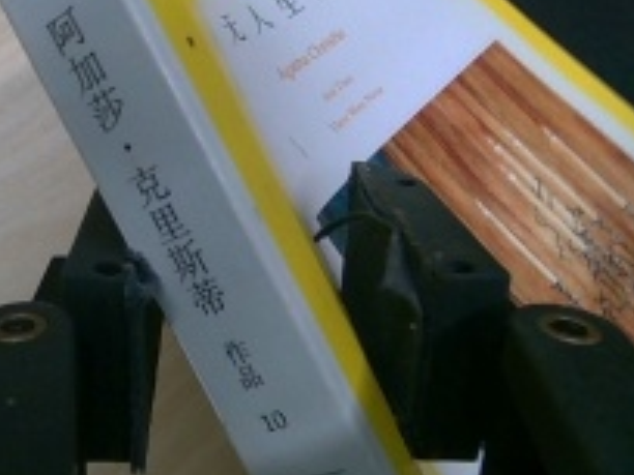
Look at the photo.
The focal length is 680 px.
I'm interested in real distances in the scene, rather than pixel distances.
Operator: need distance the spot at pixel (358, 41) to the spot at pixel (427, 138)
Tell me briefly.
Robot: Roughly 0.027 metres in a straight line.
Operator: Give me the depth of the spot at pixel (23, 423). Tell me briefly.
Robot: Its depth is about 0.056 metres.
Operator: How far into the scene is the spot at pixel (358, 41), counting from the camera? Tell me briefly.
Robot: Its depth is about 0.153 metres.
